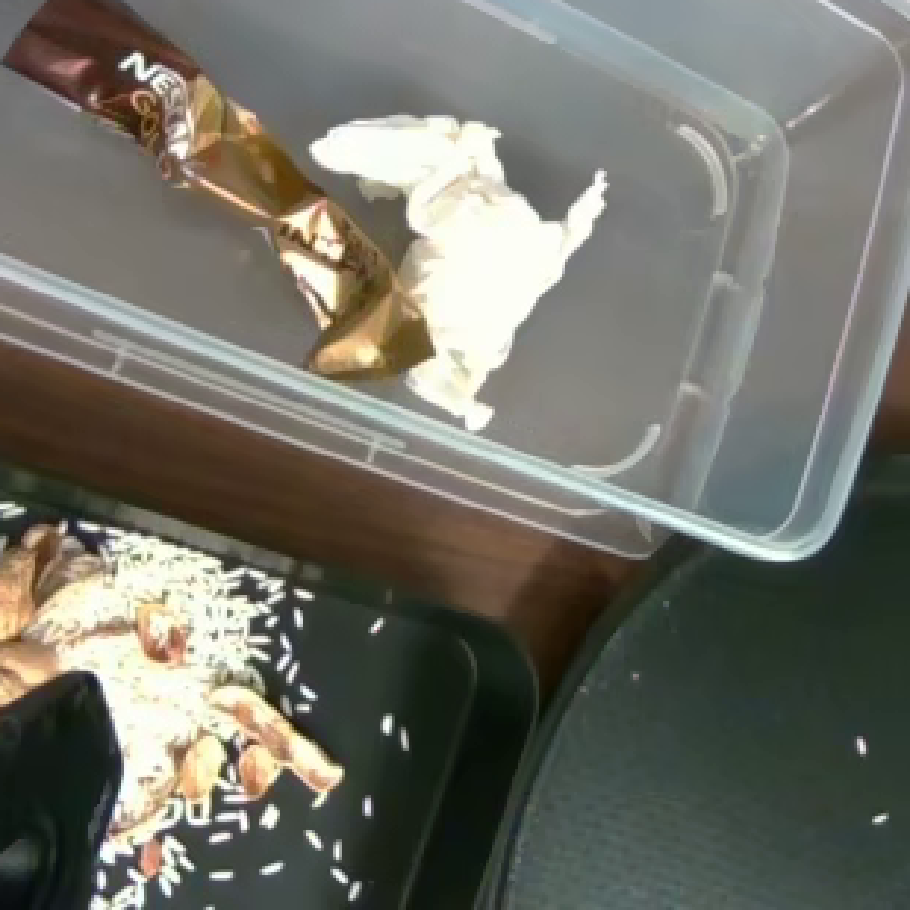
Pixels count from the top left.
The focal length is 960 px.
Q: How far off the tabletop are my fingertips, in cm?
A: About 24.2 centimetres
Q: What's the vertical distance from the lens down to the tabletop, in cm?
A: About 33.6 centimetres
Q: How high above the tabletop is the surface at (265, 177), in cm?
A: About 2.7 centimetres
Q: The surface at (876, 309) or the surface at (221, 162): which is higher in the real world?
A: The surface at (876, 309)
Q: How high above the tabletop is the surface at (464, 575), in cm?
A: About 0.0 centimetres
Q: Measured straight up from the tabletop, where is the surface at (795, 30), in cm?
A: About 6.8 centimetres
